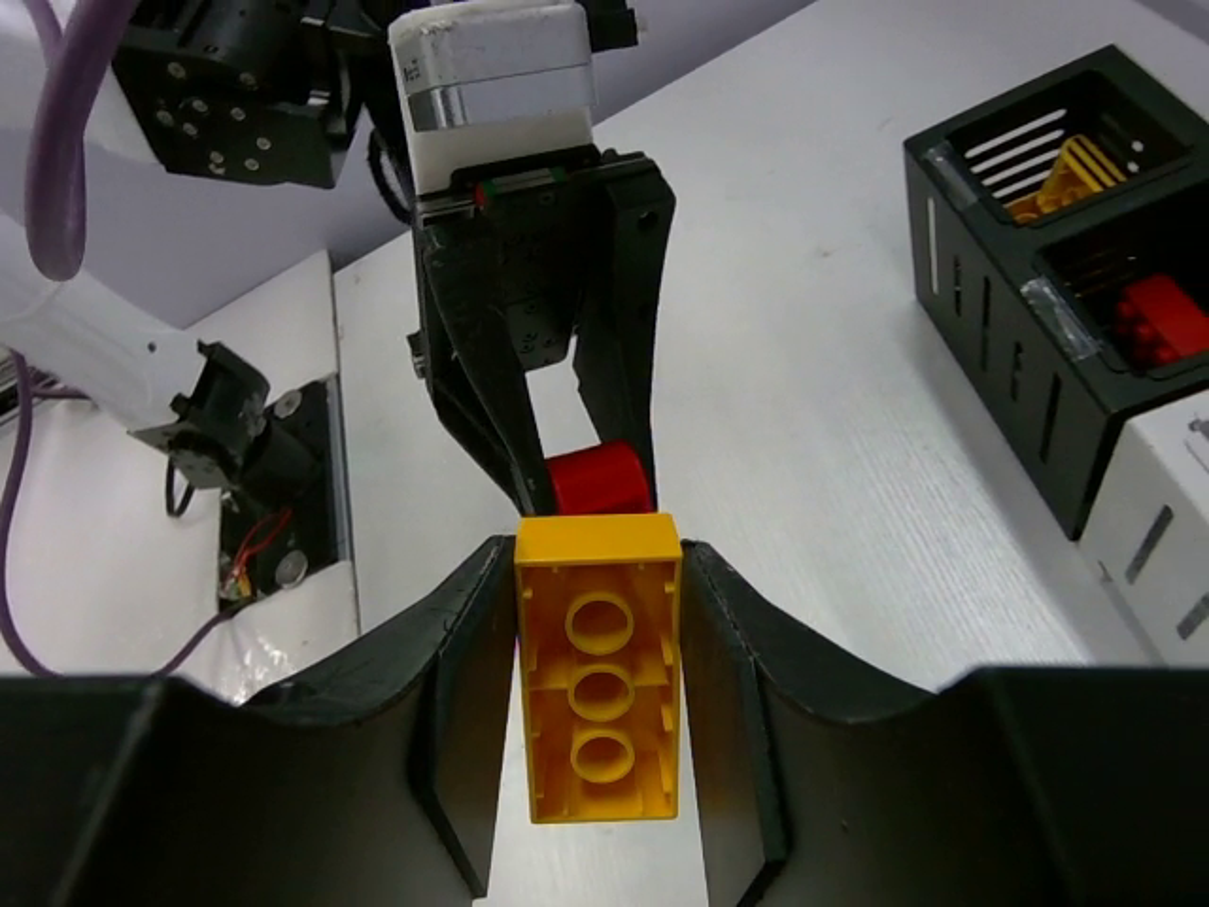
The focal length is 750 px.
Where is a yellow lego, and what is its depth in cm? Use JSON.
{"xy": [597, 577], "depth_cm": 14.0}
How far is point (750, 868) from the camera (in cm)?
7.1
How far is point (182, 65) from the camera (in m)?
0.251
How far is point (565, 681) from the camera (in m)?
0.148
